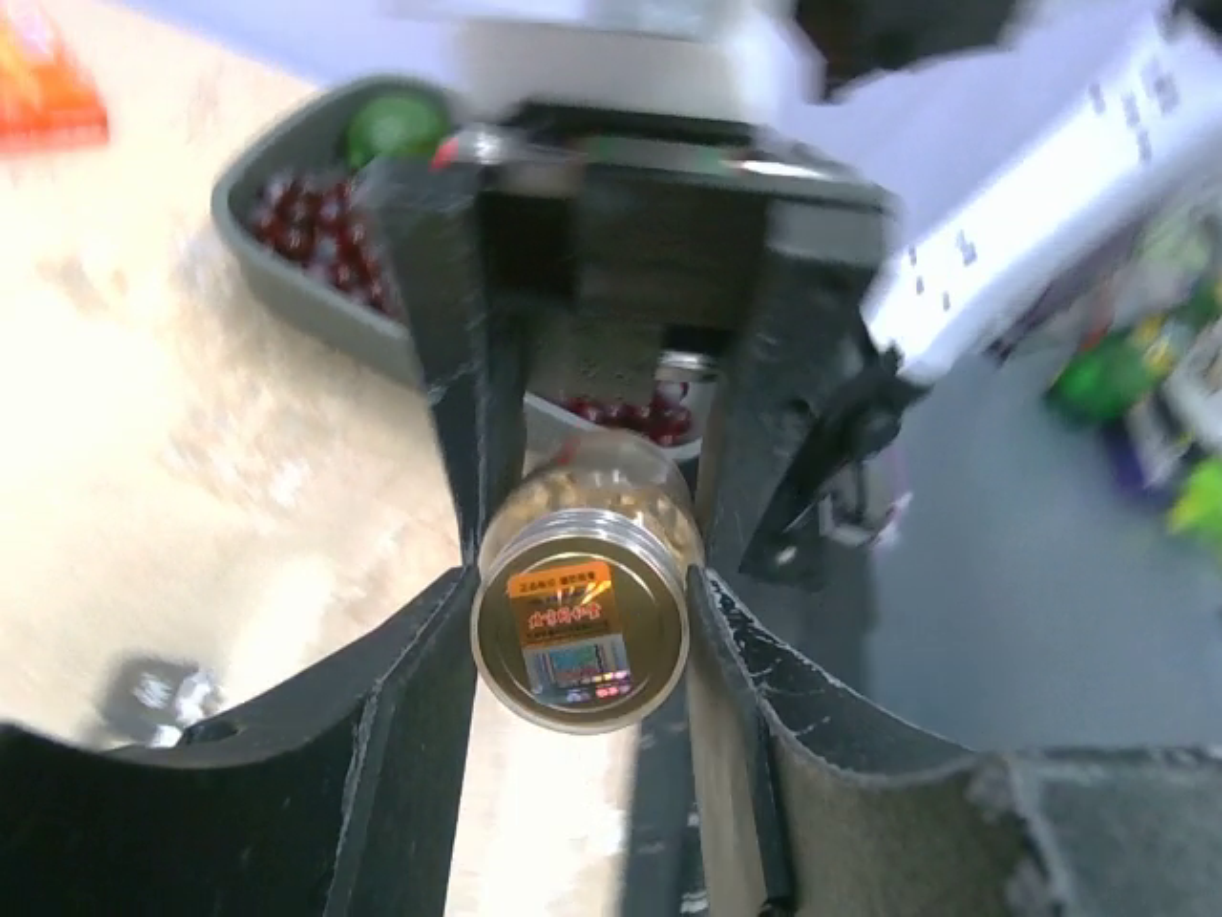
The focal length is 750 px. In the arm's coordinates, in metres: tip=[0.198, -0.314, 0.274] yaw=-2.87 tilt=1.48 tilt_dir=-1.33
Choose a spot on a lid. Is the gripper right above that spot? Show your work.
Lid: pixel (579, 627)
Where the gripper would land: (582, 587)
Error right in the image: about -0.003 m
Error up in the image: about -0.013 m
Image right, in the arm's axes = (cos(yaw), sin(yaw)) = (cos(-2.87), sin(-2.87)) = (-0.963, -0.268)
Image up, in the arm's axes = (-sin(yaw), cos(yaw)) = (0.268, -0.963)
Move = error right * image right + error up * image up = -0.003 * (-0.963, -0.268) + (-0.013) * (0.268, -0.963) = (-0.001, 0.013) m
Target = tip + move = (0.198, -0.314) + (-0.001, 0.013) = (0.197, -0.301) m
Distance to move = sqrt((-0.001)^2 + 0.013^2) = 0.013 m
Lined up (within 0.02 m)? 0.013 < 0.02, so yes
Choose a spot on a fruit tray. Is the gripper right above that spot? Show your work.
Fruit tray: pixel (363, 321)
Where the gripper would land: (582, 587)
Error right in the image: about -0.070 m
Error up in the image: about 0.251 m
Image right, in the arm's axes = (cos(yaw), sin(yaw)) = (cos(-2.87), sin(-2.87)) = (-0.963, -0.268)
Image up, in the arm's axes = (-sin(yaw), cos(yaw)) = (0.268, -0.963)
Move = error right * image right + error up * image up = -0.070 * (-0.963, -0.268) + 0.251 * (0.268, -0.963) = (0.135, -0.223) m
Target = tip + move = (0.198, -0.314) + (0.135, -0.223) = (0.333, -0.537) m
Distance to move = sqrt(0.135^2 + (-0.223)^2) = 0.261 m
Lined up (within 0.02 m)? 0.261 >= 0.02, so no
